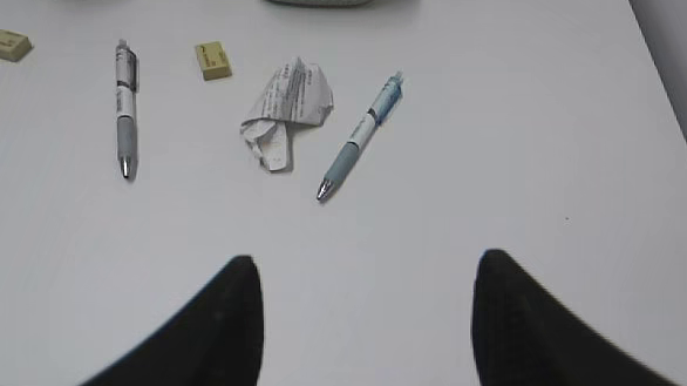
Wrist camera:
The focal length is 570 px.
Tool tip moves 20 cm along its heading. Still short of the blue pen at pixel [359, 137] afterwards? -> yes
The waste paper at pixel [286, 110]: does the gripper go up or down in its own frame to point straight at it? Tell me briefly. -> You'd move down.
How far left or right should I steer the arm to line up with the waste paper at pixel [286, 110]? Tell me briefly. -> From here, 5.7 cm left.
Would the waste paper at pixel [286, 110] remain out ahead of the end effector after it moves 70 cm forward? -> no
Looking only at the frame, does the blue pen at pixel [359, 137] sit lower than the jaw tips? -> No.
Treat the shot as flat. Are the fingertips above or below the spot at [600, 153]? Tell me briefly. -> The fingertips appear below the spot at [600, 153] in the shot.
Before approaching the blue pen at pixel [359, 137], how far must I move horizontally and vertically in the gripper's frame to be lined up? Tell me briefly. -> Go 0.4 cm left and 7.9 cm down.
